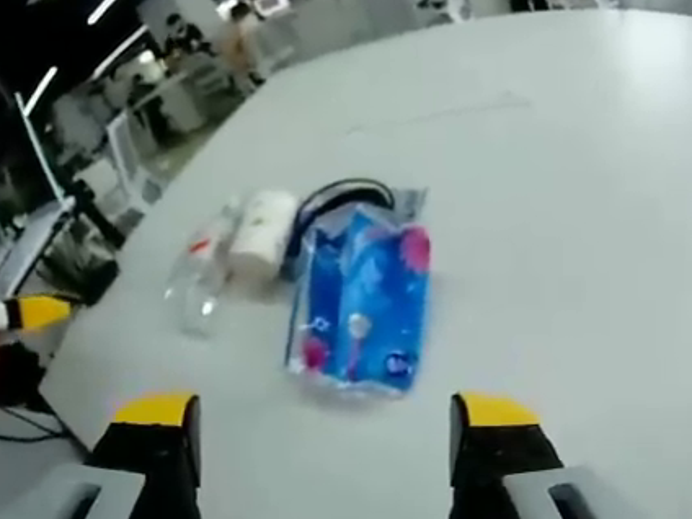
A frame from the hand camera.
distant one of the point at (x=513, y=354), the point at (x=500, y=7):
the point at (x=500, y=7)
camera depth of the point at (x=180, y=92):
340 cm
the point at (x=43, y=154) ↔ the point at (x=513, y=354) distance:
75 cm
